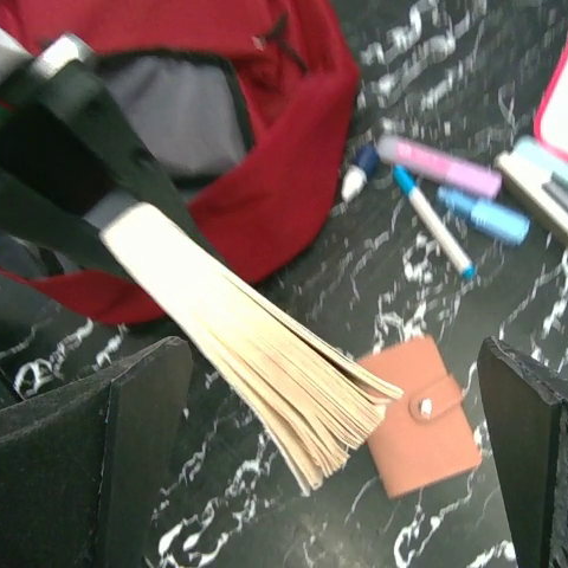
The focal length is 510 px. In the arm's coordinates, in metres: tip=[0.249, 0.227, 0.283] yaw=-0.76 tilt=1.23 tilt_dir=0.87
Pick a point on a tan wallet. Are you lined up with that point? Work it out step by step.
Tan wallet: pixel (423, 446)
Where the gripper would land if it went straight down: (360, 382)
Error right in the picture ≈ 0.017 m
Error up in the picture ≈ -0.015 m
Picture right, in the arm's axes = (cos(yaw), sin(yaw)) = (cos(-0.76), sin(-0.76)) = (0.725, -0.689)
Picture up, in the arm's axes = (-sin(yaw), cos(yaw)) = (0.689, 0.725)
Move = error right × picture right + error up × picture up = 0.017 × (0.725, -0.689) + (-0.015) × (0.689, 0.725) = (0.002, -0.023) m
New position = tip + move = (0.249, 0.227) + (0.002, -0.023) = (0.251, 0.204) m
Length of the move = √(0.002² + (-0.023)²) = 0.023 m
Lined up (within 0.02 m)? 0.023 ≥ 0.02, so no
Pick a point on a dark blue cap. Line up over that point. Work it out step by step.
Dark blue cap: pixel (367, 159)
Where the gripper would land if it went straight down: (360, 382)
Error right in the picture ≈ -0.019 m
Error up in the picture ≈ 0.235 m
Picture right, in the arm's axes = (cos(yaw), sin(yaw)) = (cos(-0.76), sin(-0.76)) = (0.725, -0.689)
Picture up, in the arm's axes = (-sin(yaw), cos(yaw)) = (0.689, 0.725)
Move = error right × picture right + error up × picture up = -0.019 × (0.725, -0.689) + 0.235 × (0.689, 0.725) = (0.148, 0.183) m
New position = tip + move = (0.249, 0.227) + (0.148, 0.183) = (0.397, 0.410) m
Length of the move = √(0.148² + 0.183²) = 0.235 m
Lined up to begin with (within 0.02 m)? 0.235 ≥ 0.02, so no
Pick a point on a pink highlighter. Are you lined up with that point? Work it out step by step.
Pink highlighter: pixel (440, 166)
Where the gripper would land if it went straight down: (360, 382)
Error right in the picture ≈ 0.045 m
Error up in the picture ≈ 0.222 m
Picture right, in the arm's axes = (cos(yaw), sin(yaw)) = (cos(-0.76), sin(-0.76)) = (0.725, -0.689)
Picture up, in the arm's axes = (-sin(yaw), cos(yaw)) = (0.689, 0.725)
Move = error right × picture right + error up × picture up = 0.045 × (0.725, -0.689) + 0.222 × (0.689, 0.725) = (0.186, 0.130) m
New position = tip + move = (0.249, 0.227) + (0.186, 0.130) = (0.435, 0.357) m
Length of the move = √(0.186² + 0.130²) = 0.227 m
Lined up (within 0.02 m)? 0.227 ≥ 0.02, so no
